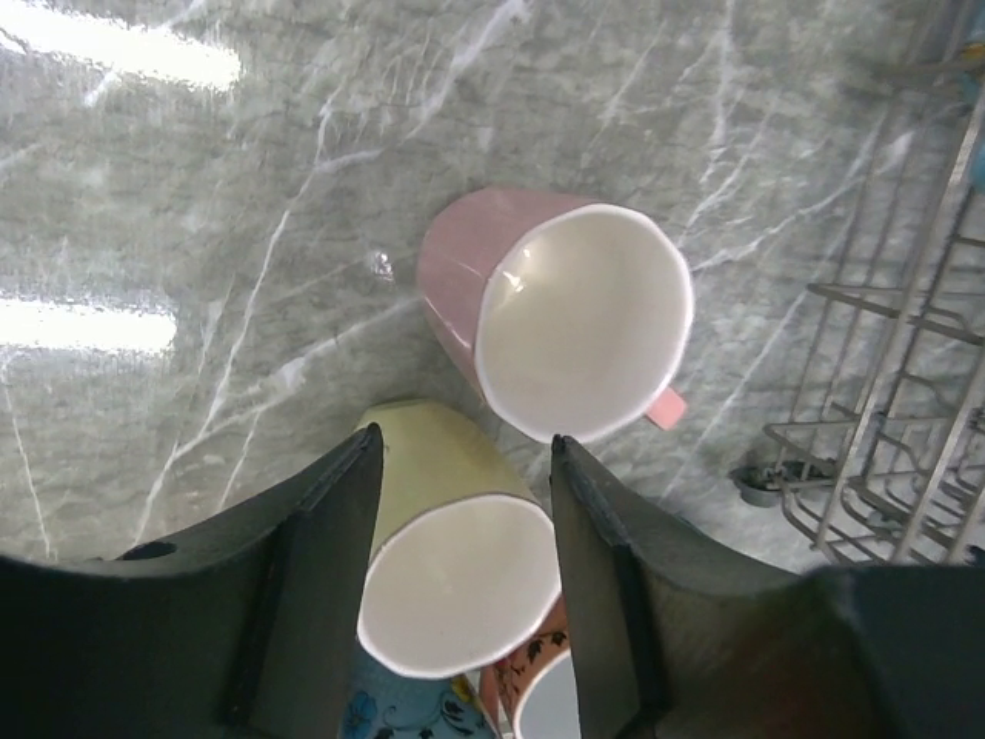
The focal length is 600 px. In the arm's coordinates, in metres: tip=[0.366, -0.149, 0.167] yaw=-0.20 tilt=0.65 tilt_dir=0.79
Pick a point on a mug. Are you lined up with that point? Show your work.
Mug: pixel (559, 296)
Going straight down, the gripper lands at: (354, 305)
Error right in the image: about 0.093 m
Error up in the image: about 0.004 m
Image right, in the arm's axes = (cos(yaw), sin(yaw)) = (cos(-0.20), sin(-0.20)) = (0.980, -0.199)
Image up, in the arm's axes = (-sin(yaw), cos(yaw)) = (0.199, 0.980)
Move = error right * image right + error up * image up = 0.093 * (0.980, -0.199) + 0.004 * (0.199, 0.980) = (0.092, -0.015) m
Goal = tip + move = (0.366, -0.149) + (0.092, -0.015) = (0.458, -0.164) m
Length of the move = sqrt(0.092^2 + (-0.015)^2) = 0.093 m
Lined up (within 0.02 m)? 0.093 >= 0.02, so no
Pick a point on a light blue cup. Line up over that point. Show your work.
Light blue cup: pixel (391, 707)
Going straight down, the gripper lands at: (354, 305)
Error right in the image: about -0.007 m, after correcting for the viewing angle (in raw pixels, the point is right of the landing spot)
Error up in the image: about -0.177 m
Image right, in the arm's axes = (cos(yaw), sin(yaw)) = (cos(-0.20), sin(-0.20)) = (0.980, -0.199)
Image up, in the arm's axes = (-sin(yaw), cos(yaw)) = (0.199, 0.980)
Move = error right * image right + error up * image up = -0.007 * (0.980, -0.199) + (-0.177) * (0.199, 0.980) = (-0.042, -0.172) m
Goal = tip + move = (0.366, -0.149) + (-0.042, -0.172) = (0.324, -0.321) m
Length of the move = sqrt((-0.042)^2 + (-0.172)^2) = 0.177 m
Lined up to begin with (within 0.02 m)? 0.177 >= 0.02, so no
